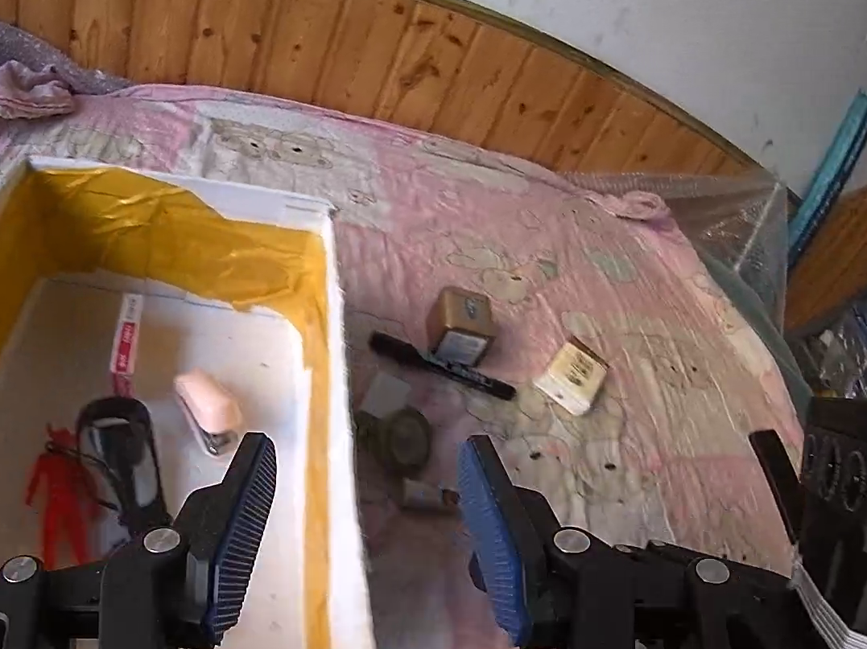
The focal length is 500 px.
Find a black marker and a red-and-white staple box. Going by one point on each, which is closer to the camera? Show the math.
Black marker: at (443, 366), depth ≈ 41.2 cm
Red-and-white staple box: at (125, 346), depth ≈ 29.7 cm
Depths: 29.7 < 41.2
Closer: red-and-white staple box
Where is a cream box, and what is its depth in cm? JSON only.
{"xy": [572, 375], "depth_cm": 43.3}
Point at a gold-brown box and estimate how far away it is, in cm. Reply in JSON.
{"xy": [461, 323], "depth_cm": 40.3}
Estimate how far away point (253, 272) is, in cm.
36.7
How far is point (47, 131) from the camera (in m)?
0.477
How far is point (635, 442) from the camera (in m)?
0.433
